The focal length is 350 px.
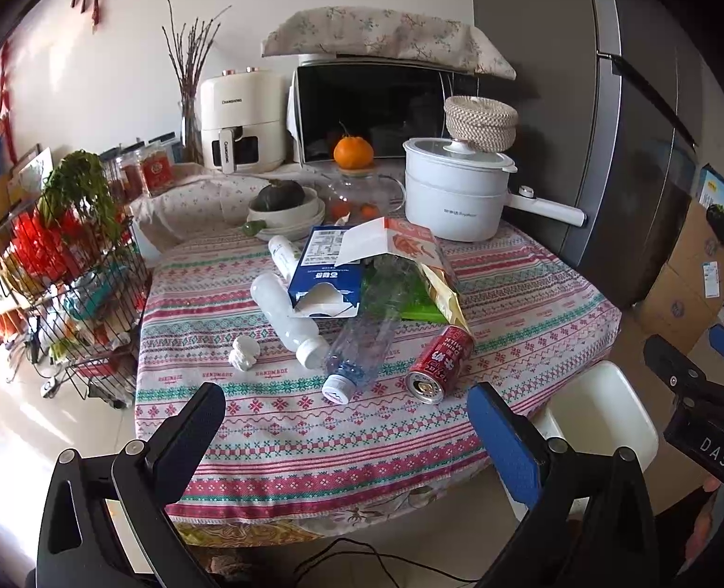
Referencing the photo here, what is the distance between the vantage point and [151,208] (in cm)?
64.3

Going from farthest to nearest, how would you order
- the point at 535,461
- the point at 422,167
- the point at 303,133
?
the point at 303,133
the point at 422,167
the point at 535,461

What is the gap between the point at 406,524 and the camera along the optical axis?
454 millimetres

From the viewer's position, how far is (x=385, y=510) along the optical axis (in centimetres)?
25.6

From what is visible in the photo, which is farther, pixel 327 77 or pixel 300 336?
pixel 327 77

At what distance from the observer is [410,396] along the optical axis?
33.1cm

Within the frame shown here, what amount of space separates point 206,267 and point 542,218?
2.986 ft

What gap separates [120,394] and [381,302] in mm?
741

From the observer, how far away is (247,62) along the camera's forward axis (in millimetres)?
847

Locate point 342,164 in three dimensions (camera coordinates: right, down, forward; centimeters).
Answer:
(-4.8, -33.8, 71.5)

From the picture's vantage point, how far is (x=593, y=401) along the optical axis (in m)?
0.423

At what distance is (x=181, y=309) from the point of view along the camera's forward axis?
0.430 meters

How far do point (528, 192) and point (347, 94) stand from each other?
0.589 m

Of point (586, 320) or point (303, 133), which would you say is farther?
point (303, 133)

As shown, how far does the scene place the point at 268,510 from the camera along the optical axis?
8.65 inches

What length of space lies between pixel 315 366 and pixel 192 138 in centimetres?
102.5

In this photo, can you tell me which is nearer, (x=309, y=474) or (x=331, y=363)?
(x=309, y=474)

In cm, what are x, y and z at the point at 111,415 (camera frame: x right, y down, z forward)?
(-72.4, 34.8, 56.8)

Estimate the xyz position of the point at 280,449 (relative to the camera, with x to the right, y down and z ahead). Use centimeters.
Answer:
(-8.3, 16.1, 26.8)

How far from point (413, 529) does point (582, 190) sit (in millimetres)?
889

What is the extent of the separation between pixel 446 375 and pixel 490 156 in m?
0.515

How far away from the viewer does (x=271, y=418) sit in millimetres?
300

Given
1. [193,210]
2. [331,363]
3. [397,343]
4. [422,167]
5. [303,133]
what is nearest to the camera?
[331,363]
